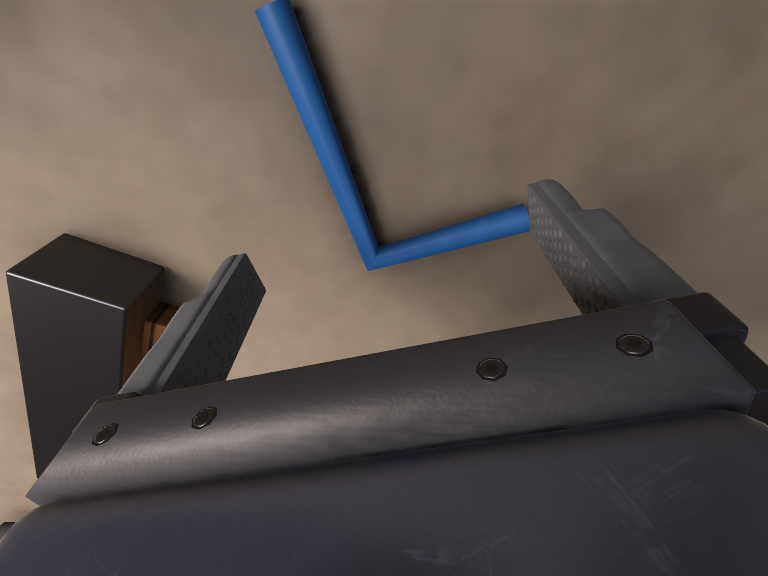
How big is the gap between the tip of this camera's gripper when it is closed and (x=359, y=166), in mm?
74

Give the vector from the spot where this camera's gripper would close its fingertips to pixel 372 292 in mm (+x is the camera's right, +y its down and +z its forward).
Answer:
(-8, 21, 103)

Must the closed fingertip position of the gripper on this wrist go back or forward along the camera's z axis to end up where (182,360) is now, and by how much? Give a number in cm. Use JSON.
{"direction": "back", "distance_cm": 4.5}

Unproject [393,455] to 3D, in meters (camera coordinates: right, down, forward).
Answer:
(0.001, 0.023, 0.054)

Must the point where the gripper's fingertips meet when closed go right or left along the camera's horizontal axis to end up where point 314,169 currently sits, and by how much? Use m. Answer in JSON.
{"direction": "left", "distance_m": 0.038}

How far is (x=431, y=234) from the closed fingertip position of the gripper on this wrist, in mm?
73

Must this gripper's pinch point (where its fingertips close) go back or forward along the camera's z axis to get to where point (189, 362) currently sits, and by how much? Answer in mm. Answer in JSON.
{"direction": "back", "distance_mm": 42}

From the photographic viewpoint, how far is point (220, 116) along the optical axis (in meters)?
0.197

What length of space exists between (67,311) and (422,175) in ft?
0.685

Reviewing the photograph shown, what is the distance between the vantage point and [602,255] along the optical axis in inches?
3.76

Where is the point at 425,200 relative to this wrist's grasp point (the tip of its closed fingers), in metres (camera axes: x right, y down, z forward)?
(0.023, -0.031, 0.065)

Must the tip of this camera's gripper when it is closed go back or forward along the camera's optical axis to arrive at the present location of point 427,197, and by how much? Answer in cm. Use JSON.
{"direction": "forward", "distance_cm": 6.4}

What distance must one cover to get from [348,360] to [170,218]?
0.207 m

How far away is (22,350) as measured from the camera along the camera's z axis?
0.233 meters

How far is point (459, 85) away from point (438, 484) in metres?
0.187

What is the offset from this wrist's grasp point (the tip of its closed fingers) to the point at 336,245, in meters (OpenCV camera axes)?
(-0.029, -0.008, 0.083)

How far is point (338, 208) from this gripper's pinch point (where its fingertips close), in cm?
7.9

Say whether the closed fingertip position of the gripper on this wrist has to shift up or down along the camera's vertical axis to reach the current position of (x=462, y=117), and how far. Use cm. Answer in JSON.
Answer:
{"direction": "up", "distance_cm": 6.7}

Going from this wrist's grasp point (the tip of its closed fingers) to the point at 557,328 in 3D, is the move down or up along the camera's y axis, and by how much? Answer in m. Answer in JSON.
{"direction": "down", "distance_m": 0.025}

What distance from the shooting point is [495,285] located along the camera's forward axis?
25.2cm
